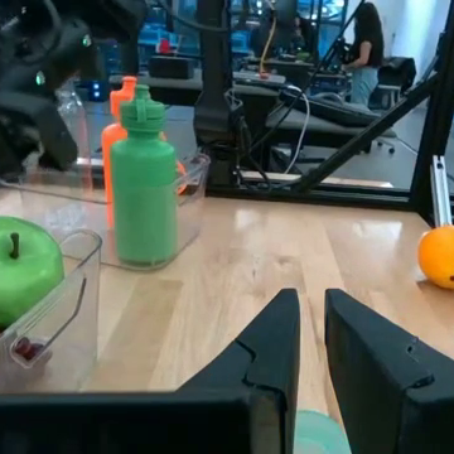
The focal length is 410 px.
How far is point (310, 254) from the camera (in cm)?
57.3
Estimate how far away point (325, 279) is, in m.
0.51
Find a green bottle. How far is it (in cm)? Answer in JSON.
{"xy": [144, 155], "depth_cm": 44.1}
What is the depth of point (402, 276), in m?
0.54
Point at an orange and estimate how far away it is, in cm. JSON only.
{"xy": [449, 251], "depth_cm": 49.1}
